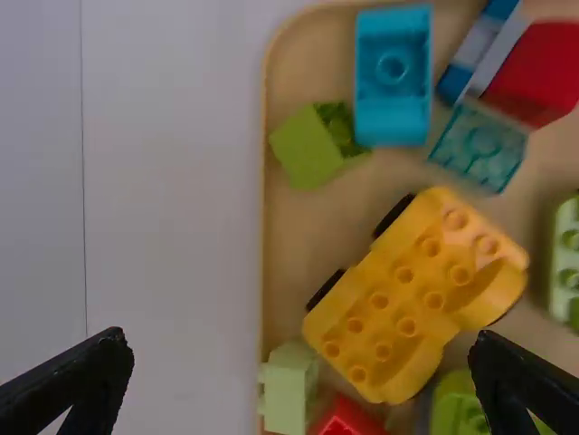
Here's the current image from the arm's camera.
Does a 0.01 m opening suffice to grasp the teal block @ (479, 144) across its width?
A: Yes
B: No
B

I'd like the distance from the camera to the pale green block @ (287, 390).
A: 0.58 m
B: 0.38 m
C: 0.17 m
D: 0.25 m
C

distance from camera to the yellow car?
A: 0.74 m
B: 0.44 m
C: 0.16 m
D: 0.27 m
C

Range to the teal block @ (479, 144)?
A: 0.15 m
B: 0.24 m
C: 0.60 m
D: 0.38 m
A

